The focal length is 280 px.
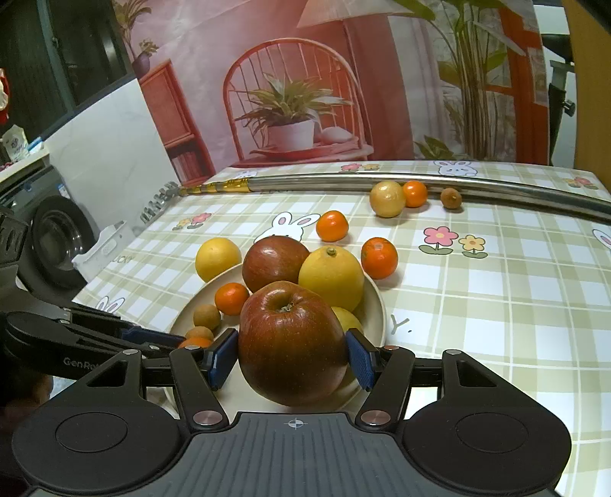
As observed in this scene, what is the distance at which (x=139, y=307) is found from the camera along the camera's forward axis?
1.125 ft

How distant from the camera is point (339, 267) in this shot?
0.680 feet

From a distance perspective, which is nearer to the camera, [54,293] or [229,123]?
[229,123]

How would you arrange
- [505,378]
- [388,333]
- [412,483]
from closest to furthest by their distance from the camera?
[412,483], [505,378], [388,333]

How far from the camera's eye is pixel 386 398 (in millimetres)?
65

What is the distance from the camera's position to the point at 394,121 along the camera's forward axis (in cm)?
61.3

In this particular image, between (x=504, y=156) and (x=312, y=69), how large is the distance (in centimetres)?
52.3

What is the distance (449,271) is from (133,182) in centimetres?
150.5

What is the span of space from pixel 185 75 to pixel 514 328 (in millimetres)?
972

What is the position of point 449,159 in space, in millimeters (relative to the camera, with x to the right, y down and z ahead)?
(395, -273, 608)

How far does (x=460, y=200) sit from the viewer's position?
0.31m

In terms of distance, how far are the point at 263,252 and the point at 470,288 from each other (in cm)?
19.0

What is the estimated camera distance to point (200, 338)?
0.22 m

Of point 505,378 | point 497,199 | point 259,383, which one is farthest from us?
point 497,199

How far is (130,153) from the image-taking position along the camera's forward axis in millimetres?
1204

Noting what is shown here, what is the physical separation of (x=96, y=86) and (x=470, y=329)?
3030 millimetres

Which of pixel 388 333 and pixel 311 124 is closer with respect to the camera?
pixel 388 333

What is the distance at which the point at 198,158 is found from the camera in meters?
0.90

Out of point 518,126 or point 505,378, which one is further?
point 518,126

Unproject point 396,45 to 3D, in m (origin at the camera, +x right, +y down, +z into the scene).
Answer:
(0.233, -0.506, 0.472)

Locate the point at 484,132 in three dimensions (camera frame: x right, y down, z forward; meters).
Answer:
(0.457, -0.325, 0.515)

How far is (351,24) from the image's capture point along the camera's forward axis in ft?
1.55

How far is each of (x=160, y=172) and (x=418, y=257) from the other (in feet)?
4.54
